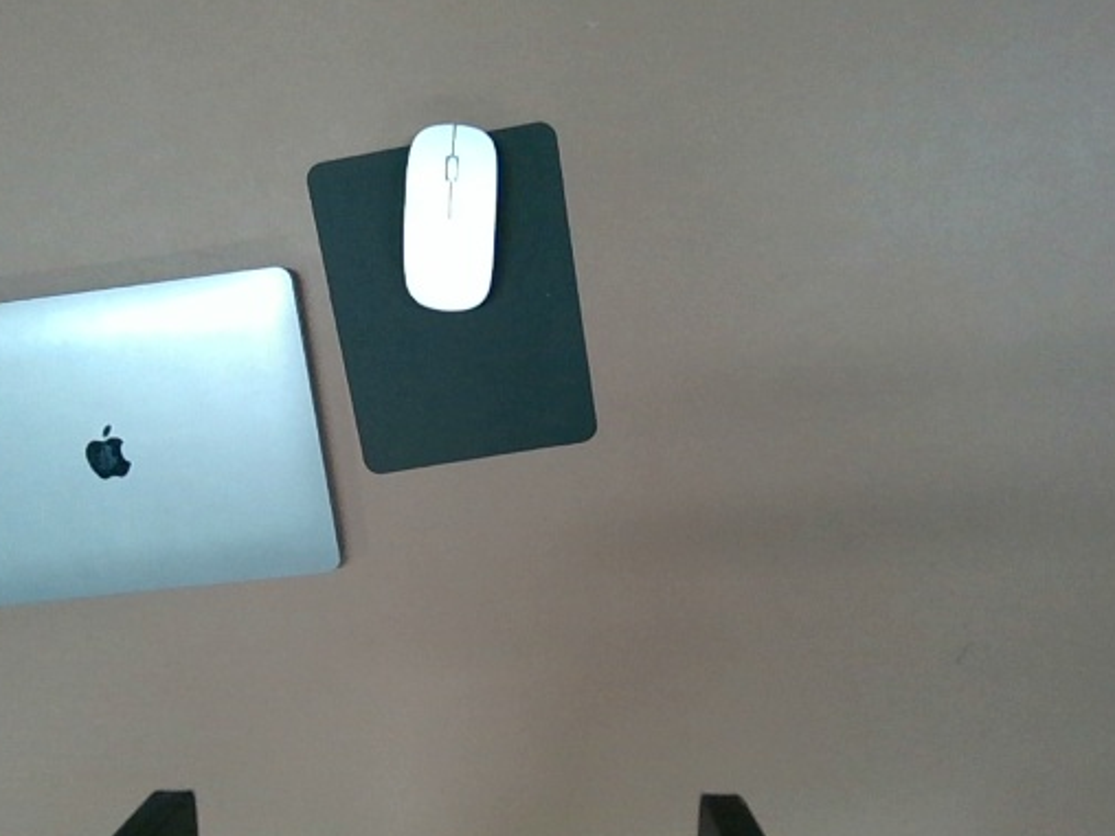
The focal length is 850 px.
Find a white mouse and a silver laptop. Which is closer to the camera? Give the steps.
White mouse: pixel (453, 165), depth ~ 53.0 cm
Silver laptop: pixel (95, 442), depth ~ 59.3 cm
Depths: 53.0 < 59.3
Answer: white mouse
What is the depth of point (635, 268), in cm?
56.4
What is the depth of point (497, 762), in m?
0.657
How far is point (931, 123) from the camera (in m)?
0.537
